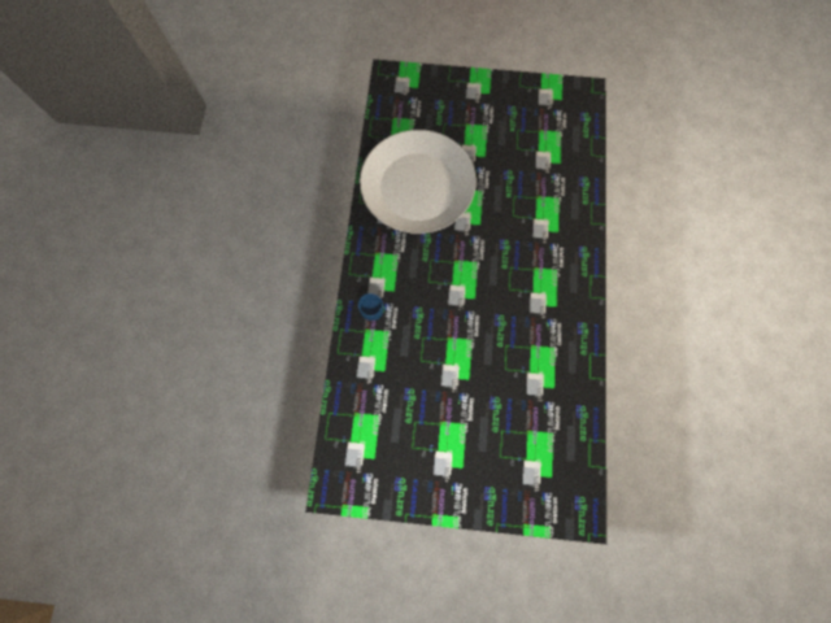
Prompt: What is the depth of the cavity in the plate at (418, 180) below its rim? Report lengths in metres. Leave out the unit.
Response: 0.03

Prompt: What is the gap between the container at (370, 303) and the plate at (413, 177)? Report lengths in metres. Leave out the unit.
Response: 0.16

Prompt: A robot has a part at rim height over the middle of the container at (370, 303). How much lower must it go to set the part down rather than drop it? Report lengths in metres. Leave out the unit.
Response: 0.03

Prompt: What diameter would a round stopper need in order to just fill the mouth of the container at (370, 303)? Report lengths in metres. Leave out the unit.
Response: 0.05

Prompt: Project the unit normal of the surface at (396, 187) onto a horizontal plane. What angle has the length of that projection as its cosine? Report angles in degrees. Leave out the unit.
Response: 90

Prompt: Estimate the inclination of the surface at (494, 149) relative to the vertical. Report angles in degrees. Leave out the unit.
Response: 90

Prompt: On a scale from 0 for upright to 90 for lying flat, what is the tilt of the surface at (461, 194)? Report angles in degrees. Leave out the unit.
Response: 58

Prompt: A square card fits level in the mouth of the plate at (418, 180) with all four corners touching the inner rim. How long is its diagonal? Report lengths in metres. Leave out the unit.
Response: 0.27

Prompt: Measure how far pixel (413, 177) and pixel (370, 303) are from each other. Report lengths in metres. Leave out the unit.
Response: 0.34

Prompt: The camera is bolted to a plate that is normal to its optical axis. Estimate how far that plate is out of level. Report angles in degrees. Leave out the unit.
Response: 16

